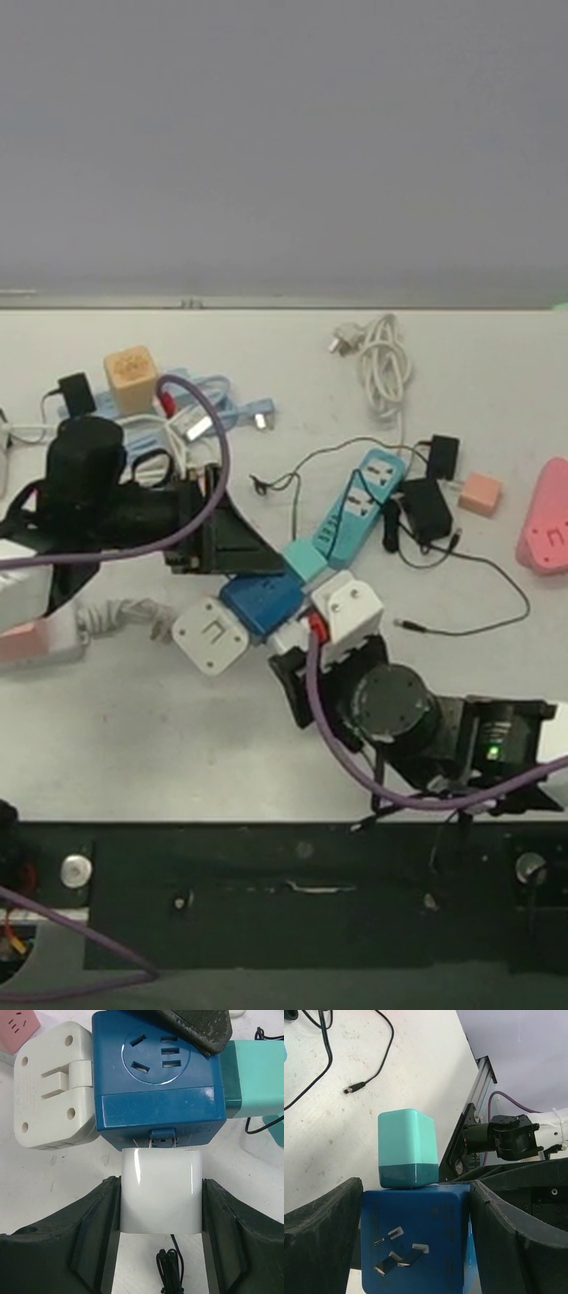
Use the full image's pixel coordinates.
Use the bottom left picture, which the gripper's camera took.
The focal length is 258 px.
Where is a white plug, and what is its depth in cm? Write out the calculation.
Position in the image: (161, 1190)
Opposite edges: (160, 1233), (162, 1148)
Apparent size = √((162 - 160)² + (1233 - 1148)²) = 85 px
Real size ≈ 4.0 cm
Depth = focal length × real size / apparent size = 258 × 4.0 / 85 = 12.1 cm
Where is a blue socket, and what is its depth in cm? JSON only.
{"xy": [157, 1081], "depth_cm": 11.6}
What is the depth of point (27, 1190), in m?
0.278
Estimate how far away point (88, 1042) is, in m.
0.134
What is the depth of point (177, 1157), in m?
0.123
